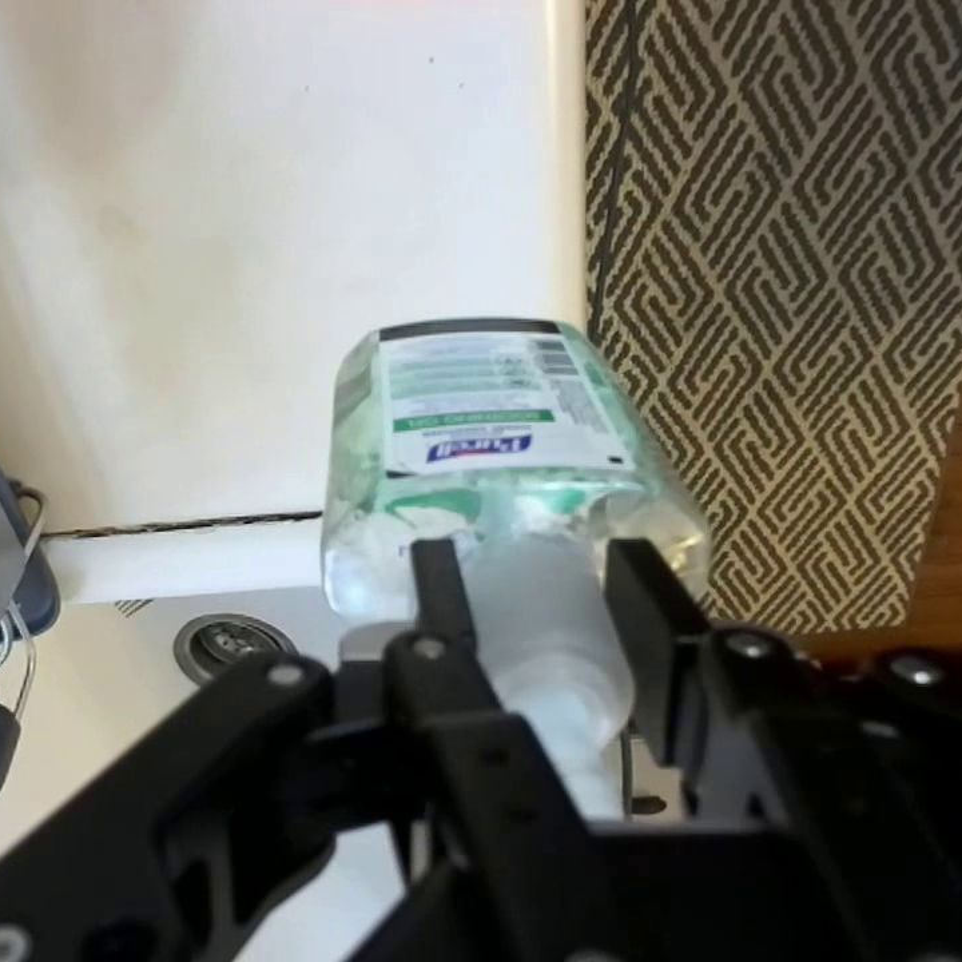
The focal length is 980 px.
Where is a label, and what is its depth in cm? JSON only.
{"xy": [489, 398], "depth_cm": 19.1}
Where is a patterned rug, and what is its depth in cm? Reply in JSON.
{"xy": [810, 124], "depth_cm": 130.2}
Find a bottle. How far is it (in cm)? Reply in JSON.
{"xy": [495, 452], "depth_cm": 17.4}
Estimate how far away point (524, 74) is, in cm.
37.3
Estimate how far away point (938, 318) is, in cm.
148.6
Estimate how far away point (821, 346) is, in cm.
152.1
